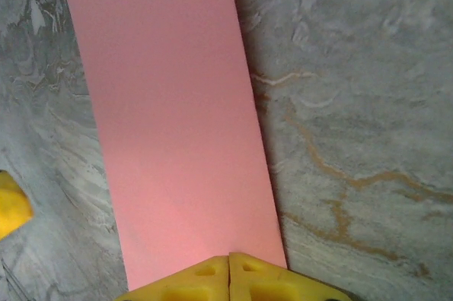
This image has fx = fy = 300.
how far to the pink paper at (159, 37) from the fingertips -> It's 3.0in.
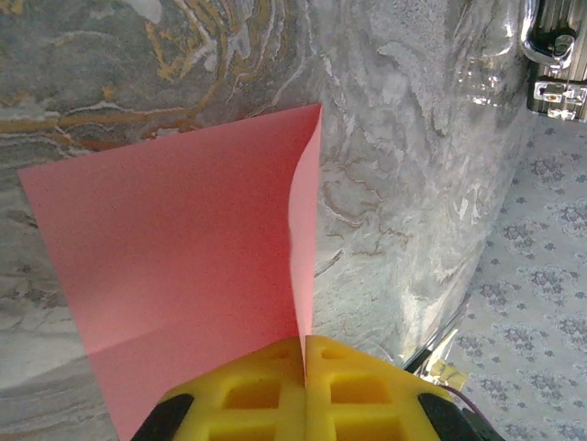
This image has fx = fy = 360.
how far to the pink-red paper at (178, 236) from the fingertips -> It's 1.9in.
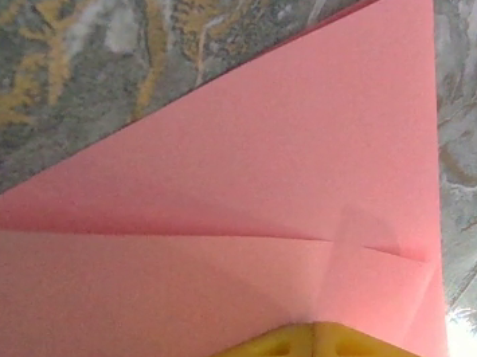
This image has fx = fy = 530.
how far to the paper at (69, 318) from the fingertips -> It's 1.9in.
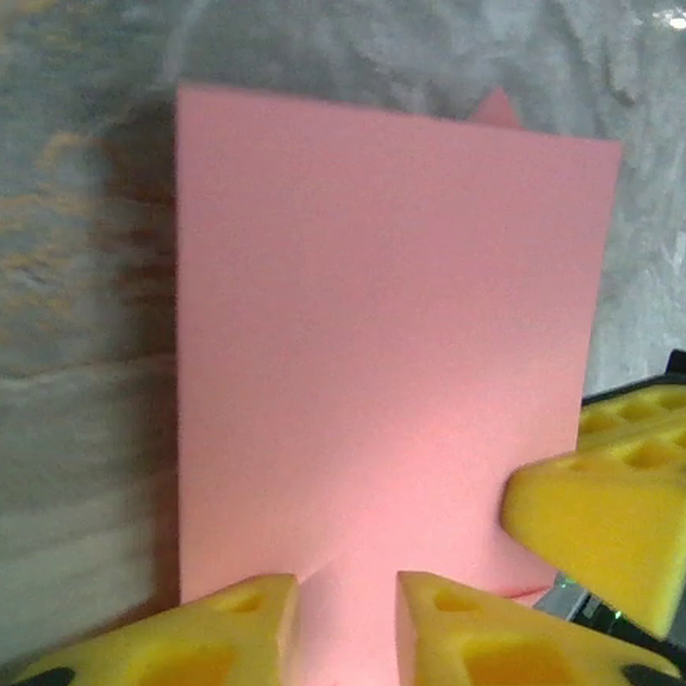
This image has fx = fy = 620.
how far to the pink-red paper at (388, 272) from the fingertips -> It's 2.0in.
